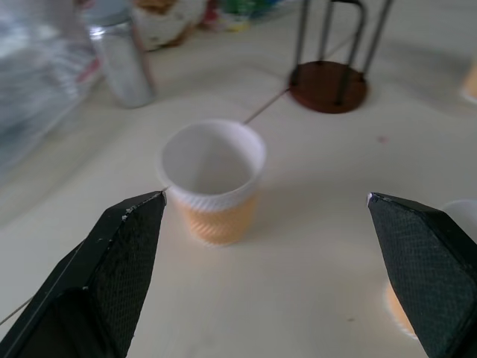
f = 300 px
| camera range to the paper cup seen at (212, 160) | 23.5 cm |
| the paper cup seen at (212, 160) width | 6.8 cm |
